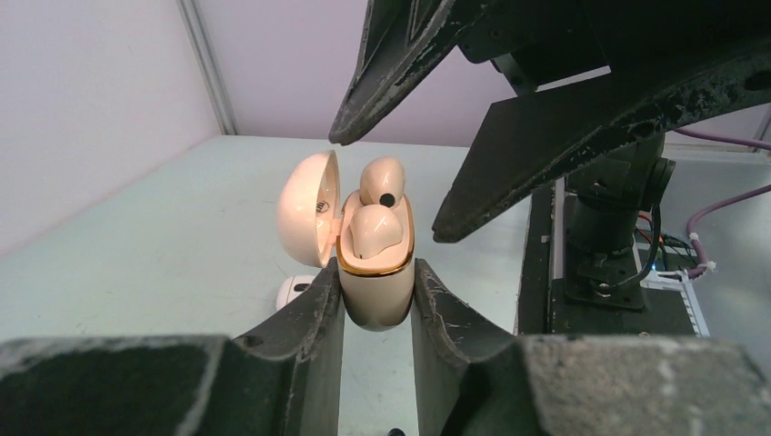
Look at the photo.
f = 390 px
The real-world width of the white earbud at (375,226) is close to 14 mm.
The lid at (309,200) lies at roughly 102 mm from the camera.
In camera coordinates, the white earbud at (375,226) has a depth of 108 mm.
